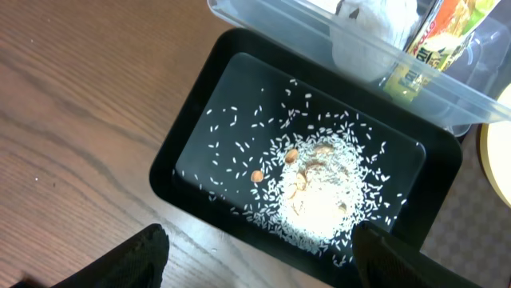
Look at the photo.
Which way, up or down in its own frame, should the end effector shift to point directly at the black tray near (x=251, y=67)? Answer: up
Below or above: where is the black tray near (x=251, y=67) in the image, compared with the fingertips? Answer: above
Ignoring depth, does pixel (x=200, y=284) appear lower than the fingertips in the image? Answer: yes
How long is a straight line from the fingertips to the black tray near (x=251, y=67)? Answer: 23.1cm
